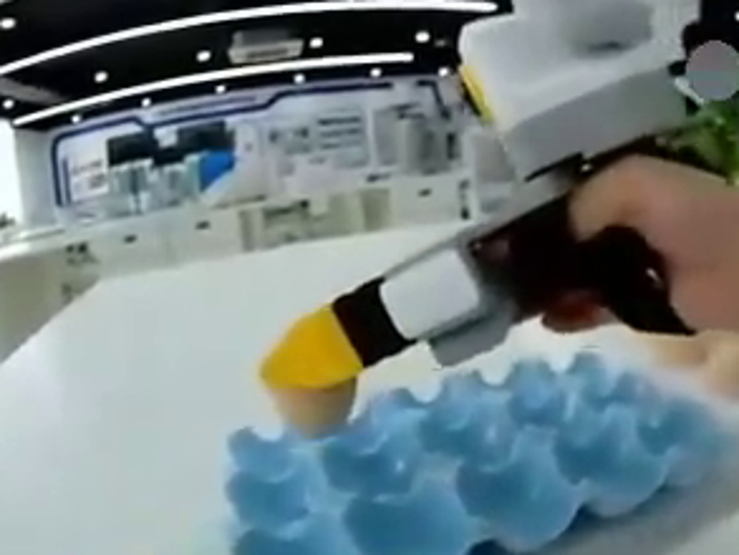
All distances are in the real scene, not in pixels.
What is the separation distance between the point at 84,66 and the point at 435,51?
14.365ft

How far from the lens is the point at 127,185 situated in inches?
228.12

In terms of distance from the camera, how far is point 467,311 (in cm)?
17.1

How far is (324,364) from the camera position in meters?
0.199

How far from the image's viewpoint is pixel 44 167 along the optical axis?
6.018 meters

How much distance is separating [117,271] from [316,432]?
282.8 centimetres

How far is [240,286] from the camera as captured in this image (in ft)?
2.717

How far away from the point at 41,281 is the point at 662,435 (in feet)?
12.526

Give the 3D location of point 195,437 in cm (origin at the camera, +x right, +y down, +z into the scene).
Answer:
(-13.0, 11.2, 36.5)

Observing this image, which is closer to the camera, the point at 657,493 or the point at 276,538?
the point at 276,538

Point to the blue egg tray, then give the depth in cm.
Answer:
(470, 480), 21.4 cm

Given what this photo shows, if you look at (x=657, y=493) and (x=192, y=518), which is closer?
(x=657, y=493)

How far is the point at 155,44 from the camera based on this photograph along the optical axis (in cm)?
559.4

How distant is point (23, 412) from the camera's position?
0.437 meters

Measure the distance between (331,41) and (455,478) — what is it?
20.615 ft

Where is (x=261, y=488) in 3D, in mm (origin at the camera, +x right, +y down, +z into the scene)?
(-55, 100, 242)

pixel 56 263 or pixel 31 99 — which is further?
pixel 31 99

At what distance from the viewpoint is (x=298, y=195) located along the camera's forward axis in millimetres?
3156
